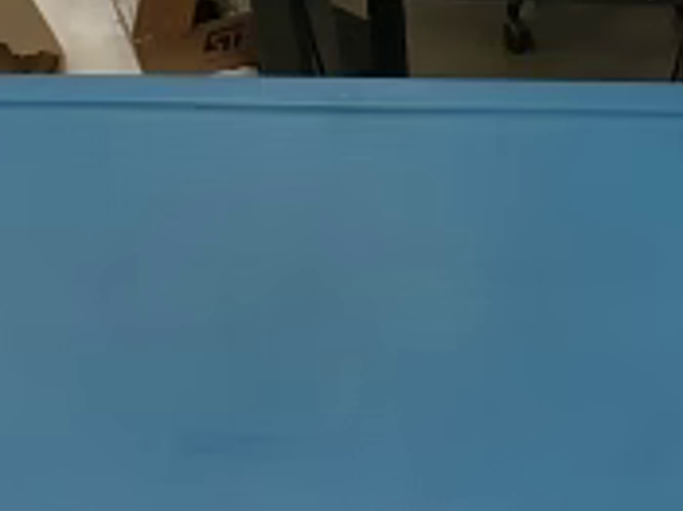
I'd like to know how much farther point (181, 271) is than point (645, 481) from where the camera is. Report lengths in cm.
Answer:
10.6
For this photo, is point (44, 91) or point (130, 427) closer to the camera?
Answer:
point (130, 427)
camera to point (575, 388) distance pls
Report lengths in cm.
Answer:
39.7
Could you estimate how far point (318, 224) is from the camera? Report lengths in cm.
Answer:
48.4
